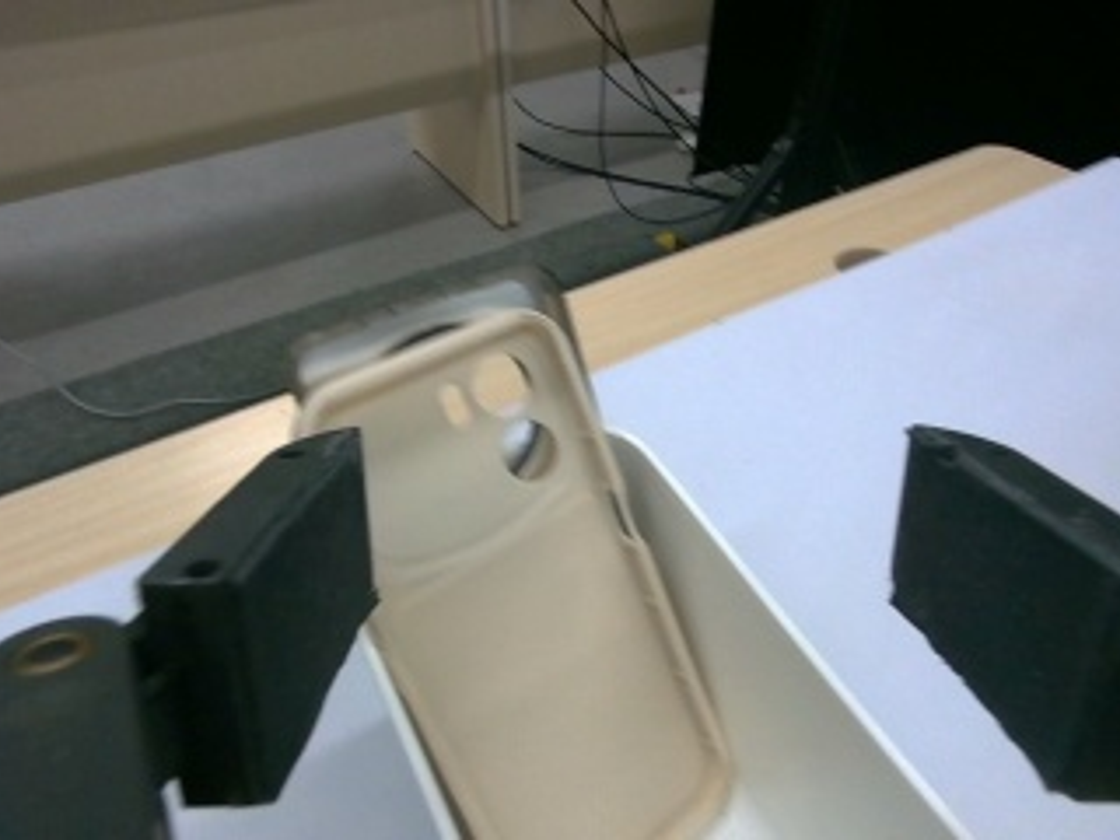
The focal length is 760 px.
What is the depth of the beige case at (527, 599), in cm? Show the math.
Real size ≈ 8.2 cm
Opposite edges: (383, 656), (647, 553)
Size in pixels = √((647 − 383)² + (656 − 553)²) = 283 px
Depth = focal length × real size ÷ size in pixels = 760 × 8.2 ÷ 283 = 22.0 cm
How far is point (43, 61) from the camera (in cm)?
122.2
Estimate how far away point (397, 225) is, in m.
1.892
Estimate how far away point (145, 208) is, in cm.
199.1
